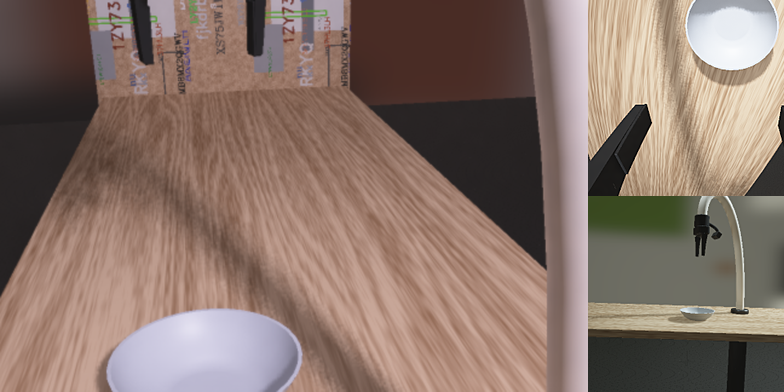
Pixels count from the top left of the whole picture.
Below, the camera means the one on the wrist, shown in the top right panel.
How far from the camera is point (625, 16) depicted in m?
0.351

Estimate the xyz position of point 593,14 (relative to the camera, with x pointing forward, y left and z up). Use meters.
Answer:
(0.360, 0.203, 0.169)

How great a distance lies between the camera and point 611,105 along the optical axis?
48.2 centimetres

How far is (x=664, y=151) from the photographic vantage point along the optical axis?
539mm

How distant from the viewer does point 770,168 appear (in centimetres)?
175.8

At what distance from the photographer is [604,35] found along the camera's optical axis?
1.254ft

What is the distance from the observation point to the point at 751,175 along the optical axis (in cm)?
54.0

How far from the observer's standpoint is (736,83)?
382 mm

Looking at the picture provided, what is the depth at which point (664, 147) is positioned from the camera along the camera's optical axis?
52.8 cm

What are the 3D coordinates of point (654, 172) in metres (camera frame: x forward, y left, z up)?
(0.613, 0.111, -0.244)
